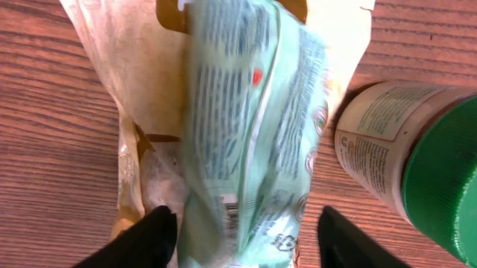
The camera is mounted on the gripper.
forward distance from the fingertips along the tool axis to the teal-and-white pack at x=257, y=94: 2.1 cm.
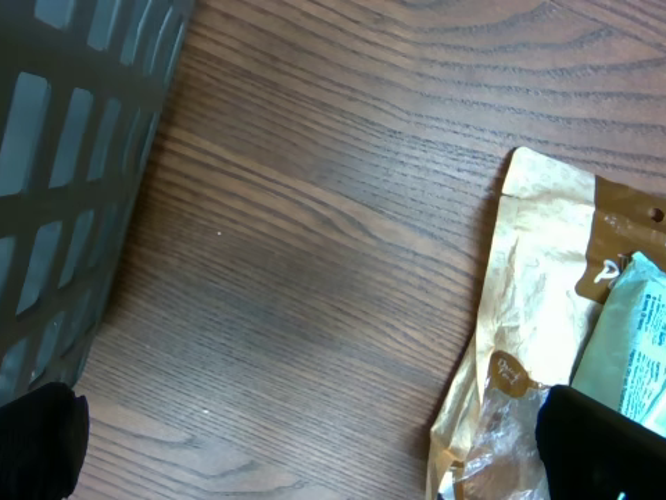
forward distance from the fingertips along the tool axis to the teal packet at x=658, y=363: 8.0 cm.
